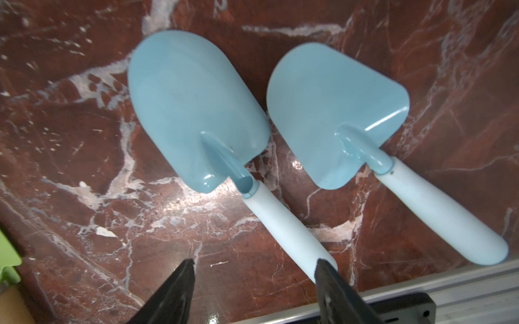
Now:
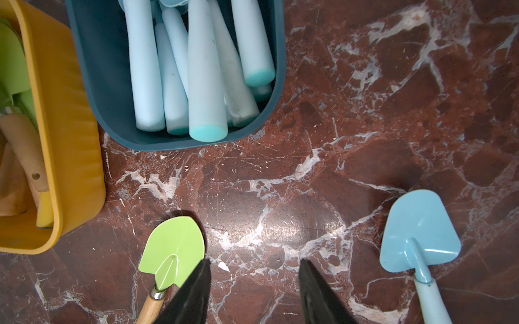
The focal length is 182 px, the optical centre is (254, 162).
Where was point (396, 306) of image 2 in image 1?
[347, 216]
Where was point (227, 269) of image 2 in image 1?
[112, 234]
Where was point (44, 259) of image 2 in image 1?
out of view
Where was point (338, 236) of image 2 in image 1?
hidden
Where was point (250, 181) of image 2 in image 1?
[74, 81]
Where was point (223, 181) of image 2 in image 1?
[26, 94]
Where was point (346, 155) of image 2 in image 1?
out of view
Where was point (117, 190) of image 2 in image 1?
out of view
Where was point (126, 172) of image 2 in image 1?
out of view
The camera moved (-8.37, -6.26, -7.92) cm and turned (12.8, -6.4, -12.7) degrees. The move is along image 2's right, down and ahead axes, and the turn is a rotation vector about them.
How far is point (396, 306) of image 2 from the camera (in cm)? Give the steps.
Match in image 1: (347, 216)
Lens distortion: small, but non-square pixels can throw off triangulation
Estimated depth ≈ 21.0 cm
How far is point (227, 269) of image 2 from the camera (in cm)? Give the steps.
Match in image 1: (112, 234)
Lens distortion: small, but non-square pixels can throw off triangulation
Estimated depth ≈ 23.5 cm
